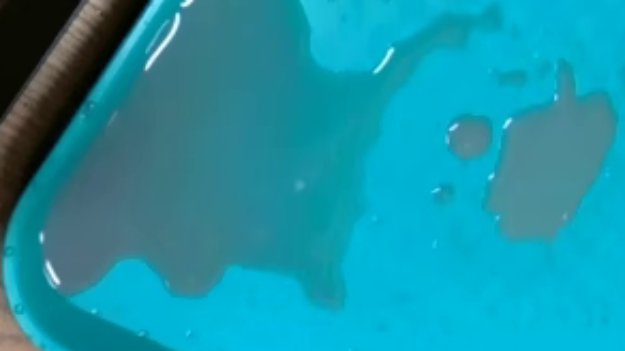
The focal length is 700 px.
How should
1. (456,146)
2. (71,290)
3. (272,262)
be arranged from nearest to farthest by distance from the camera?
(71,290)
(272,262)
(456,146)

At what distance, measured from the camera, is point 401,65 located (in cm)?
26.2

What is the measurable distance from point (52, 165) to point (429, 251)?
0.548 feet

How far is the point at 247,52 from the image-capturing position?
0.23m

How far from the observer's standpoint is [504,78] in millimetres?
290

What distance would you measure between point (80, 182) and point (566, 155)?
0.22m

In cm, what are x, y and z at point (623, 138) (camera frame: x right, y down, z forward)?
(14.4, -1.7, 34.2)

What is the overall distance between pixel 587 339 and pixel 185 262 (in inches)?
10.02

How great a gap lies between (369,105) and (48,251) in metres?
0.12

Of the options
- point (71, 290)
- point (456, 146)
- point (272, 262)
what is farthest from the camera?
point (456, 146)

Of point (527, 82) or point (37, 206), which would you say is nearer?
point (37, 206)

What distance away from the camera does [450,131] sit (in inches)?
11.26

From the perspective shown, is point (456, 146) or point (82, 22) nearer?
point (82, 22)

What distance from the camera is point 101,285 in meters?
0.23

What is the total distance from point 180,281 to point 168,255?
0.48 inches

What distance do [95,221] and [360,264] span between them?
0.11 meters

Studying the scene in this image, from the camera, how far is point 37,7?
0.18 m

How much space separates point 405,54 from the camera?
26.1 cm

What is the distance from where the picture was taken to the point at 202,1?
0.707 ft

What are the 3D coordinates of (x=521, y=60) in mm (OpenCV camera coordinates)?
(82, -45, 291)

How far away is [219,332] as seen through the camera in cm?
26.5

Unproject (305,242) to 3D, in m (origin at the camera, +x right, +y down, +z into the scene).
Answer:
(-0.003, 0.026, 0.269)

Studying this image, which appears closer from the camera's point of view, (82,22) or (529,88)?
(82,22)
